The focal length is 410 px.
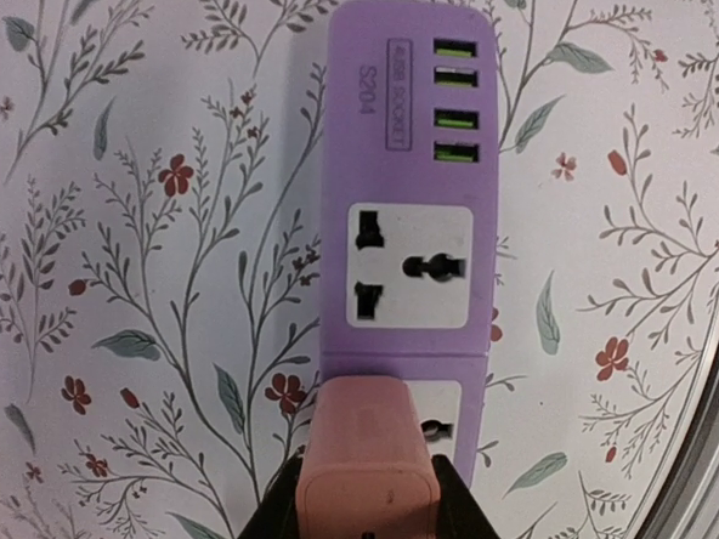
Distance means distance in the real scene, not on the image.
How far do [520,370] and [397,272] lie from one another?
7.3cm

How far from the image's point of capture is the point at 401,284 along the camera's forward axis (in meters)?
0.11

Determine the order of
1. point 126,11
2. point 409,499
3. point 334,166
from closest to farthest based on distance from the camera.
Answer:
point 409,499
point 334,166
point 126,11

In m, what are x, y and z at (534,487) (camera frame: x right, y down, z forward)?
(0.076, 0.096, 0.154)

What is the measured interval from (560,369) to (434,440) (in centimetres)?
6.6

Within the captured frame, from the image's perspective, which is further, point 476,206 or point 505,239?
point 505,239

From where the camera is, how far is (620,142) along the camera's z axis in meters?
0.14

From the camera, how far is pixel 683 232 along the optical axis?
0.467ft

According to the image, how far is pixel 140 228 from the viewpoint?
0.455 feet

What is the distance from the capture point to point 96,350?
14.4cm

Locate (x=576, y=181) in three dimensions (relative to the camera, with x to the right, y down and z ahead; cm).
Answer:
(8.2, -3.3, 13.9)

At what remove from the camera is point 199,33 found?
0.13 m

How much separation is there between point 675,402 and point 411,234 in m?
0.16

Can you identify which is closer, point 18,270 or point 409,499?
point 409,499

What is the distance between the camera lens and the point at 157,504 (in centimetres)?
15.2

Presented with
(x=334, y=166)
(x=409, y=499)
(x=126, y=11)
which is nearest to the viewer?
(x=409, y=499)

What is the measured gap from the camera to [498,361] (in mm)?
146

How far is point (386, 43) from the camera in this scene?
0.341ft

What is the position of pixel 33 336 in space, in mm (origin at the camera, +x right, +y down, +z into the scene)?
(-144, 30, 143)

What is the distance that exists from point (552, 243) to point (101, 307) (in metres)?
0.17

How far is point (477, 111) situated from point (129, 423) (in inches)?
6.83

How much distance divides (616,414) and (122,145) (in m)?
0.23

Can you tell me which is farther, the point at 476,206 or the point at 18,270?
the point at 18,270
